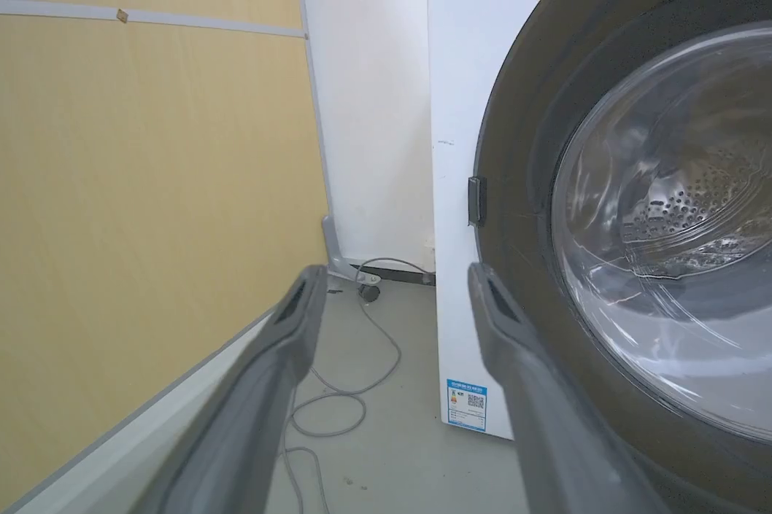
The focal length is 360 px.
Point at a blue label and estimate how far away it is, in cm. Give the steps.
Pixel: (465, 404)
Endpoints: (446, 404), (486, 406)
Size in pixels = √((486 − 446)² + (406 − 404)²) = 40 px
Actual size ≈ 7.1 cm
Depth = focal length × actual size ÷ size in pixels = 360 × 7.1 ÷ 40 = 63.9 cm
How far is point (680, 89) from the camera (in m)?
0.360
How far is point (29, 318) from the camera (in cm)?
52.3
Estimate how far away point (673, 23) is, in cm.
32.0
